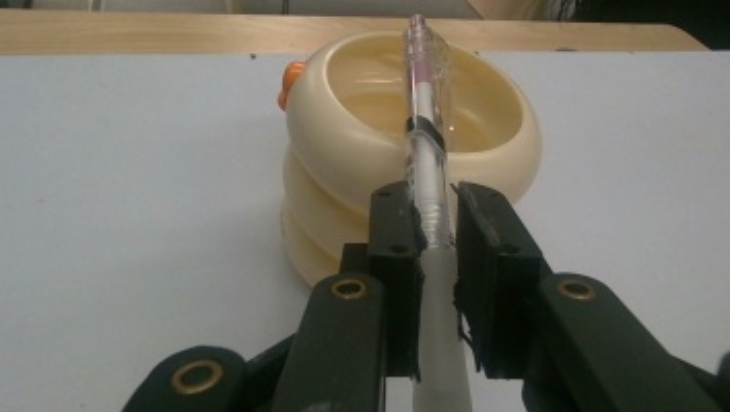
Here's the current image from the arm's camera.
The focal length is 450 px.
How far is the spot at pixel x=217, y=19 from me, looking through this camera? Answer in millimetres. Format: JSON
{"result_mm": 416}
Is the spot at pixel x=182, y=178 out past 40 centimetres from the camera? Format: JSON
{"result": false}
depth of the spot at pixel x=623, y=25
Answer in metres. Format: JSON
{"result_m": 0.587}
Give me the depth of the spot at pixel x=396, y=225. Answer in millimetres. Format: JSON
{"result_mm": 91}
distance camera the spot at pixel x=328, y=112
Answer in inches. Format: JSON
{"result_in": 6.2}
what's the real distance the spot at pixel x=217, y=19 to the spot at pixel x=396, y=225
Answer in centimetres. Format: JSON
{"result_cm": 39.4}
